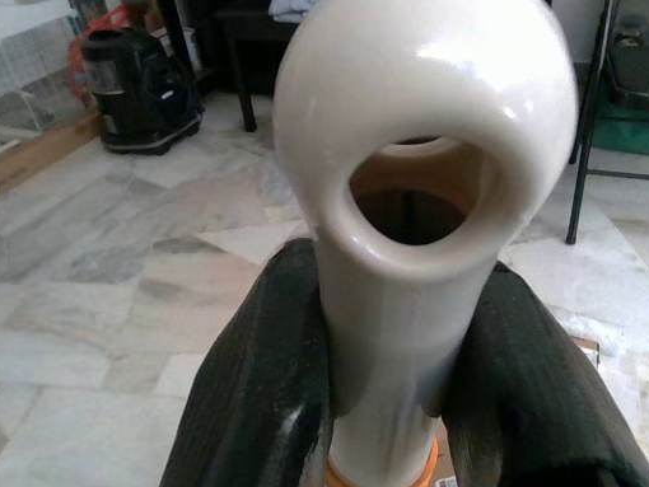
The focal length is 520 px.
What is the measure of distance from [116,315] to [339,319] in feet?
4.04

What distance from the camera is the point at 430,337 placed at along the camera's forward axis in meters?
0.07

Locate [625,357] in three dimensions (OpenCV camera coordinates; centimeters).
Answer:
(58.7, 22.3, 98.3)

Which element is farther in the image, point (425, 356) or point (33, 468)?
point (33, 468)

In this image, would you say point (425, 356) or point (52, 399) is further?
point (52, 399)

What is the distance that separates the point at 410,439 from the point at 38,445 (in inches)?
42.56

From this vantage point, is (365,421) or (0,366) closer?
(365,421)

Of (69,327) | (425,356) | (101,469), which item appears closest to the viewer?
(425,356)

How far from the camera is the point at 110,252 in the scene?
1372 mm

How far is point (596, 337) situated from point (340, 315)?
107.0cm

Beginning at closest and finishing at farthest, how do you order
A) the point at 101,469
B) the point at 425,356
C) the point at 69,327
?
1. the point at 425,356
2. the point at 101,469
3. the point at 69,327

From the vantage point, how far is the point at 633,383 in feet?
3.09

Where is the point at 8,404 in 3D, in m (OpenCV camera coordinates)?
(-0.618, 0.315, 1.037)

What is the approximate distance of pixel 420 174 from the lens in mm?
67

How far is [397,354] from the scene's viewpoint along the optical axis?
6.7cm

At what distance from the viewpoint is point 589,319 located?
1.00 meters

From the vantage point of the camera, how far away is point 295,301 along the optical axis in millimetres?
72

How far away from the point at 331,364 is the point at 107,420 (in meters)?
1.05

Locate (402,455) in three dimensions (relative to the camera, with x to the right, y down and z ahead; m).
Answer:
(0.015, 0.039, 0.096)

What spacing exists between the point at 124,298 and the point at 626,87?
1214 mm

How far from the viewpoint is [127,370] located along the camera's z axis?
107.2 cm

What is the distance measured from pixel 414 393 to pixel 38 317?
132.9cm

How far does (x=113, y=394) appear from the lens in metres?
1.03
